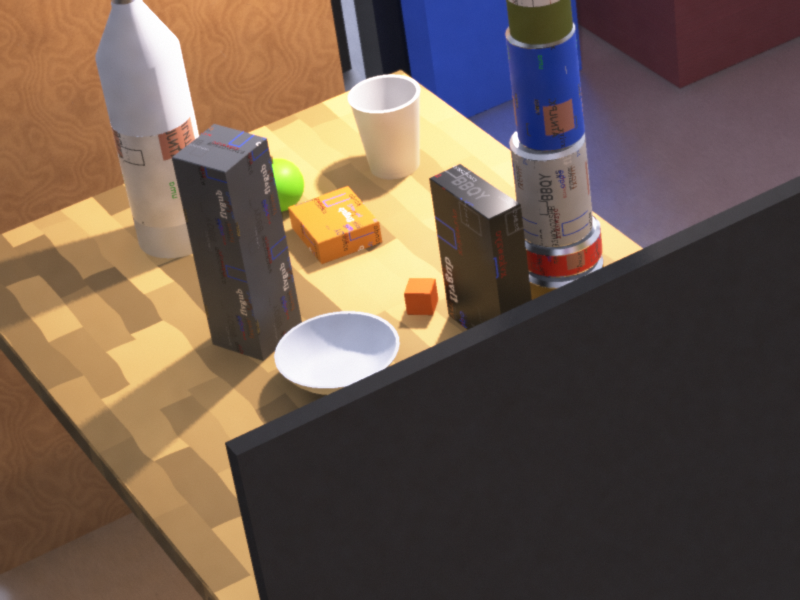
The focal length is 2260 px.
The box at [335, 225] from the cube at [421, 296], distance? In m, please. Answer in a sentence. Answer: Going straight from the box at [335, 225] to the cube at [421, 296] covers 0.17 meters.
Tell me which of the box at [335, 225] and pixel [203, 116] is more distant from the lens. Answer in a sentence. Answer: Comparing pixel [203, 116] and the box at [335, 225], the more distant object is pixel [203, 116].
Estimate the distance between the camera and the cup at [388, 124]. In m, please. Answer in a sentence. Answer: The camera sees the cup at [388, 124] at a depth of 2.47 meters.
From this vantage point, how far off is the cube at [421, 296]? In m, please. Answer in a sentence. Answer: The picture puts the cube at [421, 296] at a depth of 2.29 meters.
